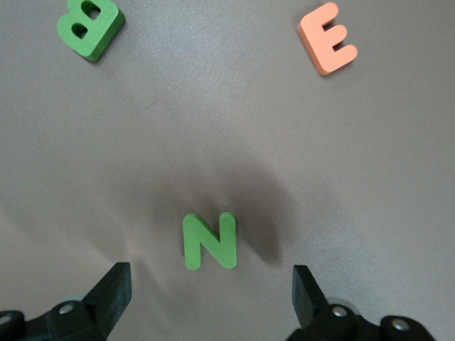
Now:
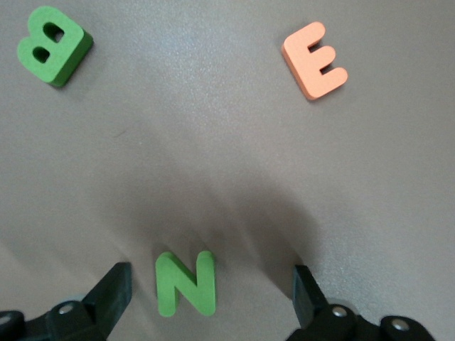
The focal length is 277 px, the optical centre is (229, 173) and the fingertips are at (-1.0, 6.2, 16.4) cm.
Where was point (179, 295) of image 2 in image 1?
[204, 250]
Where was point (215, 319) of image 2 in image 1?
[235, 273]
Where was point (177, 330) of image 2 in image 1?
[201, 283]
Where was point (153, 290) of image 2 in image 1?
[180, 247]
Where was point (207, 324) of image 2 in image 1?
[227, 277]
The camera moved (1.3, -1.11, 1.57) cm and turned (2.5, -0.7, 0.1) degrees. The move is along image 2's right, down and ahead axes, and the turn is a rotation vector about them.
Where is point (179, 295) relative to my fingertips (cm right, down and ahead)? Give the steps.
In image 1: (204, 250)
Lens distortion: small
With the camera's turn undone = (204, 250) rotated by (-2.5, 0.7, -0.1) degrees = (207, 263)
Disparity in y = 263 - 295 = -32 px
Pixels from centre = 263 - 173 = 90 px
Depth = (focal length × move down - pixels from centre × move ahead) / disparity = (277 × (-1.11) - 90 × 1.57) / (-32) = (-307.47 - 141.3) / (-32) = -448.77 / (-32) = 14.0 cm
Right of the camera = (x - centre x) × depth / focal length = (179 - 229) × 14.0 / 277 = -2.5 cm
Down from the camera = (y - centre y) × depth / focal length = (295 - 173) × 14.0 / 277 = 6.2 cm
From the fingertips = (right, down, depth) - fingertips = (-2.5, 6.2, 14.0) - (-1.0, 6.2, 16.4) = (-1.5, 0.0, -2.4) cm
If I closed now, would that point be between the fingertips? yes
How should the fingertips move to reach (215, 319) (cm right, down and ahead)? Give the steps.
In image 1: (235, 273)
Lens distortion: small
With the camera's turn undone = (235, 273) rotated by (-2.5, 0.7, -0.1) degrees = (239, 287)
Disparity in y = 287 - 319 = -32 px
Pixels from centre = 287 - 173 = 114 px
Depth = (focal length × move down - pixels from centre × move ahead) / disparity = (277 × (-1.11) - 114 × 1.57) / (-32) = (-307.47 - 178.98) / (-32) = -486.45 / (-32) = 15.2 cm
Right of the camera = (x - centre x) × depth / focal length = (215 - 229) × 15.2 / 277 = -0.8 cm
Down from the camera = (y - centre y) × depth / focal length = (319 - 173) × 15.2 / 277 = 8.0 cm
From the fingertips = (right, down, depth) - fingertips = (-0.8, 8.0, 15.2) - (-1.0, 6.2, 16.4) = (0.2, 1.8, -1.2) cm
If I closed now, would that point be between the fingertips? maybe
